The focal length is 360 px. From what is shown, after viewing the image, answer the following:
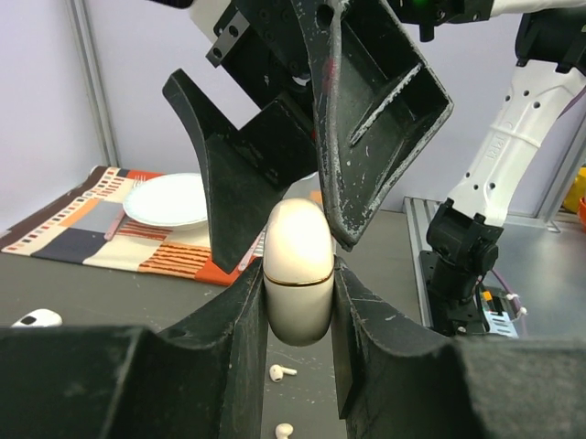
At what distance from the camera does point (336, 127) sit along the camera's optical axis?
0.421 feet

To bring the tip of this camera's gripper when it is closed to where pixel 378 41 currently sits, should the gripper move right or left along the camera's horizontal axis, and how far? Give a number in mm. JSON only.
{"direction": "right", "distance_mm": 32}

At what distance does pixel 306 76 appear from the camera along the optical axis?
0.18 m

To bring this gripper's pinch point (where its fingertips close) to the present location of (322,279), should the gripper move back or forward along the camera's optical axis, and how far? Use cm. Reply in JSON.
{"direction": "back", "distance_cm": 4.3}

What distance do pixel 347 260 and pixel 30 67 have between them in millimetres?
676

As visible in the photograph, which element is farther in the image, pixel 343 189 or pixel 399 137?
pixel 399 137

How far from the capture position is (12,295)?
1.634 ft

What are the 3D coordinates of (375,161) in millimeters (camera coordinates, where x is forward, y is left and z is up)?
(138, -30, 23)

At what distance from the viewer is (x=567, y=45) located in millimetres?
378

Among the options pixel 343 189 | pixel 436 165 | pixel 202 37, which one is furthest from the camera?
pixel 436 165

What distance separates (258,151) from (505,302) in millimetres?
499

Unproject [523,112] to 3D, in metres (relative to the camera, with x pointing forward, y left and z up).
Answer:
(0.414, -0.264, 0.127)

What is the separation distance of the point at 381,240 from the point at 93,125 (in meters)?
0.71

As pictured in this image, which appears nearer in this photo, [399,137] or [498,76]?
[399,137]

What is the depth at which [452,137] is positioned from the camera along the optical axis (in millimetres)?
744

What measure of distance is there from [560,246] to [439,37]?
1.535 ft

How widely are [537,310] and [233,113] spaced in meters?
0.68

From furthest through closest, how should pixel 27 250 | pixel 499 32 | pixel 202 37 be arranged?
pixel 202 37, pixel 499 32, pixel 27 250

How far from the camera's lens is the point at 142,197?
69.6 cm

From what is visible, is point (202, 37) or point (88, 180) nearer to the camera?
point (202, 37)

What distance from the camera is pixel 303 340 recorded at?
0.11 metres

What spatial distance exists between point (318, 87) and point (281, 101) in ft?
0.25

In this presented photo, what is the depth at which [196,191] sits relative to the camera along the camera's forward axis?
74.2cm

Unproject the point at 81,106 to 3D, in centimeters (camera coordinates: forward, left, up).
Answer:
(78.6, 47.9, 25.2)

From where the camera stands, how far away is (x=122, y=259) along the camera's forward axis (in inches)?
22.63

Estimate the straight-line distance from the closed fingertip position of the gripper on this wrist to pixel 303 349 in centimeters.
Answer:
33.8

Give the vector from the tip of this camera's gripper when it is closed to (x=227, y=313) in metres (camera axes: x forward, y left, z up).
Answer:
(-0.060, 0.018, -0.004)
